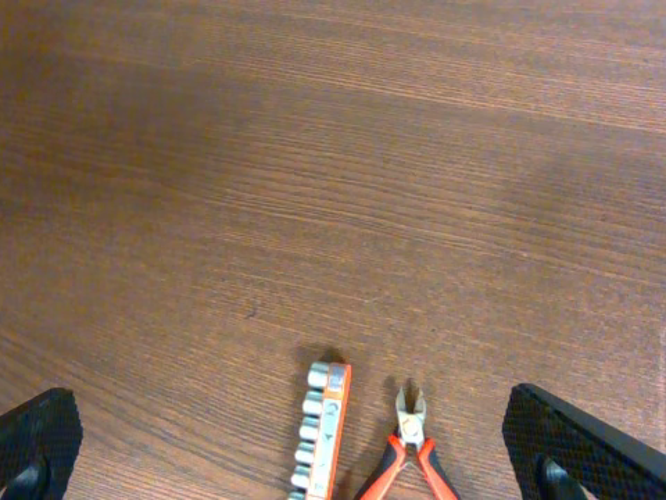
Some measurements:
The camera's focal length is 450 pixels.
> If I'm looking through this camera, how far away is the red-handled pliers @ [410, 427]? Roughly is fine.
~25 cm
